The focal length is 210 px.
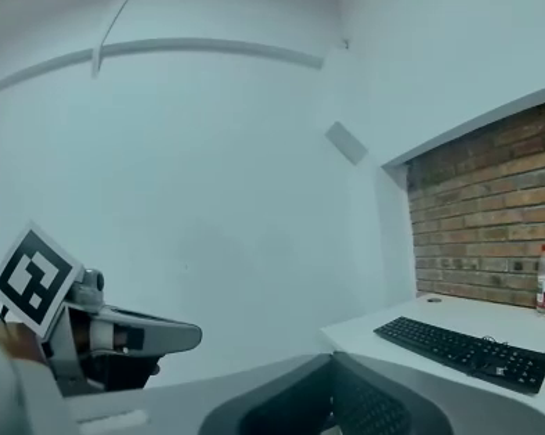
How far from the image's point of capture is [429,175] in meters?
0.795

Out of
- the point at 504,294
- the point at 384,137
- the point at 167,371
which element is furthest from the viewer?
the point at 384,137

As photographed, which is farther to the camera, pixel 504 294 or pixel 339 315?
pixel 339 315

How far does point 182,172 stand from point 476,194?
118.5 centimetres

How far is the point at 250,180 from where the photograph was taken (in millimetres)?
952

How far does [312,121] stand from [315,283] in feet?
2.719

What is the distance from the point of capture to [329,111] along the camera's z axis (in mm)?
1086

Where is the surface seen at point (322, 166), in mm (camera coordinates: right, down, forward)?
(241, -259, 1037)

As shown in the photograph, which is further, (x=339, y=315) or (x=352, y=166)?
(x=352, y=166)

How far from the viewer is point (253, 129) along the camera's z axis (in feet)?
3.283

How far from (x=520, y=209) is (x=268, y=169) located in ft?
3.320

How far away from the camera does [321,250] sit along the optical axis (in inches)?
37.54

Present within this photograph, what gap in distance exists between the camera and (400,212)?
909 millimetres

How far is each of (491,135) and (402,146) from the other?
36.5 cm

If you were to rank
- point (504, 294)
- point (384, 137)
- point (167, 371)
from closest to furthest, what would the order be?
point (504, 294), point (167, 371), point (384, 137)

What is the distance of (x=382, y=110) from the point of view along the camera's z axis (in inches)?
35.37

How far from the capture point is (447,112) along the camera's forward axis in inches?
21.96

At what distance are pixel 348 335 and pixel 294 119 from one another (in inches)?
39.69

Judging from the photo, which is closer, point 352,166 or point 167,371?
point 167,371

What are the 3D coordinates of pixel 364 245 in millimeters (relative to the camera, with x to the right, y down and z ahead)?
(445, 133, 956)

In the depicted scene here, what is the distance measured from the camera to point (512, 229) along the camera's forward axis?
16.37 inches

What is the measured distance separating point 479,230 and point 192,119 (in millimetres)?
1291

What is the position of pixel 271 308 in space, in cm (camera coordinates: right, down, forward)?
(-1.8, 38.8, 86.4)
